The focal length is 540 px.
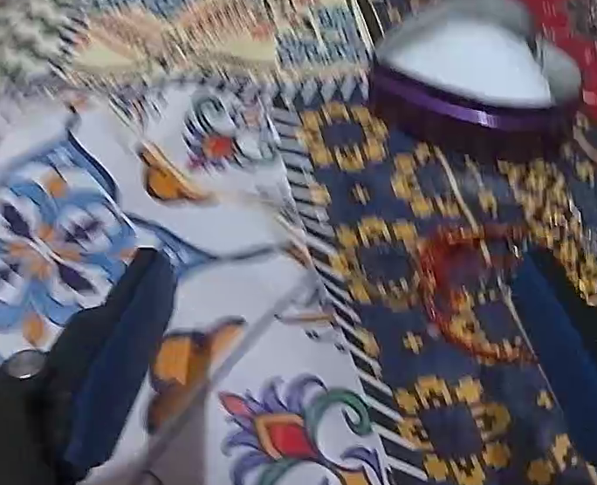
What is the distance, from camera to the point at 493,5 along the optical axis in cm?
25.4

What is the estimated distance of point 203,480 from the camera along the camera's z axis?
0.137 m

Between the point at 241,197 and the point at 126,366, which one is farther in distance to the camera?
the point at 241,197

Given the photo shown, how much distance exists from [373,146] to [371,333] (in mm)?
96

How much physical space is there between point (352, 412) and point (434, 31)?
0.192 m

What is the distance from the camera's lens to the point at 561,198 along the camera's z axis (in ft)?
0.692

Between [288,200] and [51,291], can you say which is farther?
[288,200]

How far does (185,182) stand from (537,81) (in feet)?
0.546

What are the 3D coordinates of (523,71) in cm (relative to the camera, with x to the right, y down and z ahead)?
(10.8, -7.9, 23.1)

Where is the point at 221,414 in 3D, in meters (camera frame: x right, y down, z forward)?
(-0.022, 0.049, 0.144)

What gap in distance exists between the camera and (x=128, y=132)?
0.732ft

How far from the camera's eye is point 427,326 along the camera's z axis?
0.610 feet

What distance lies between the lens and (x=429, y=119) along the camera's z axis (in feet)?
0.745

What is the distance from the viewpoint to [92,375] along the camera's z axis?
0.079m

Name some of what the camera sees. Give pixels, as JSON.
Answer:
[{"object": "red bracelet", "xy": [463, 288]}]

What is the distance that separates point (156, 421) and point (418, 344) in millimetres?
90

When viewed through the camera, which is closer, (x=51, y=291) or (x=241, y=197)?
(x=51, y=291)

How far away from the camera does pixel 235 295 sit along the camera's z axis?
17.0 cm
